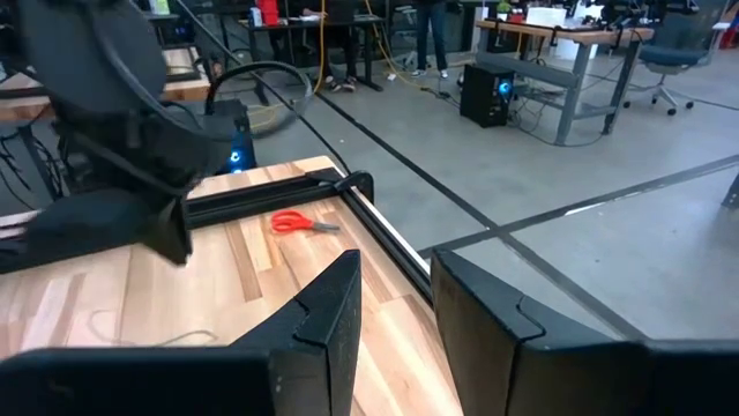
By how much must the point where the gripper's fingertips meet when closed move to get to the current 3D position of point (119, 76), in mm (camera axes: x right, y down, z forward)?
(-148, -90, 98)

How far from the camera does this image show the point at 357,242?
1.935 feet

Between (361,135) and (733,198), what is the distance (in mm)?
2560

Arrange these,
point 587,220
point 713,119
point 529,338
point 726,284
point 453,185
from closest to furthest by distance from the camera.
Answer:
point 529,338 → point 726,284 → point 587,220 → point 453,185 → point 713,119

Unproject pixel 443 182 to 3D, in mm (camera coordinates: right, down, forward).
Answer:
(521, -161, 2563)

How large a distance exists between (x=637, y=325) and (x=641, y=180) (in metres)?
1.47

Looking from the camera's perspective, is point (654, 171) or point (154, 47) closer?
point (154, 47)

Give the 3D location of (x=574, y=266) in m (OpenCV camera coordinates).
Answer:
(1.004, 0.294, 1.815)

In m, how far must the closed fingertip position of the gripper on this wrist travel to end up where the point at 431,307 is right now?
0.38

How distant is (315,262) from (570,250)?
177.9cm

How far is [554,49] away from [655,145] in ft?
3.81

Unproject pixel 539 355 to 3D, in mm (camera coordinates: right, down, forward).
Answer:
(27, 23, 58)

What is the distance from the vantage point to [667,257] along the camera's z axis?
6.140 ft

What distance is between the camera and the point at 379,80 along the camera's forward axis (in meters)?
4.96

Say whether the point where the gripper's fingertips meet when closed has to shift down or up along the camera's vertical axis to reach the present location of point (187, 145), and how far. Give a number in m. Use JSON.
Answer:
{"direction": "up", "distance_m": 0.063}

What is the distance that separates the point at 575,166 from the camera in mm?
2759

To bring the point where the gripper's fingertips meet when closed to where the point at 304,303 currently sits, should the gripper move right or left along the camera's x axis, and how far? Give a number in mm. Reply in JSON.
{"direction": "left", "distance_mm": 23}

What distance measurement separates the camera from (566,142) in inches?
123.88

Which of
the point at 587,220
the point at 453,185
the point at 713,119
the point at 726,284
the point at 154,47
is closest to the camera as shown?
the point at 154,47

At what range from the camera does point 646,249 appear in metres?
1.93

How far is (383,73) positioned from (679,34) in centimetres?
318.1

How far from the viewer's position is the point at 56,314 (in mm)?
464

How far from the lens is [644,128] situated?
338.3 centimetres

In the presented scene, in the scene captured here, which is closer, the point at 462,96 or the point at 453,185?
the point at 453,185

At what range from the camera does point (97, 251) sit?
0.57 meters

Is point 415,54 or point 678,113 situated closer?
point 678,113

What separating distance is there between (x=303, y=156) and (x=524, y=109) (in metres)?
2.18
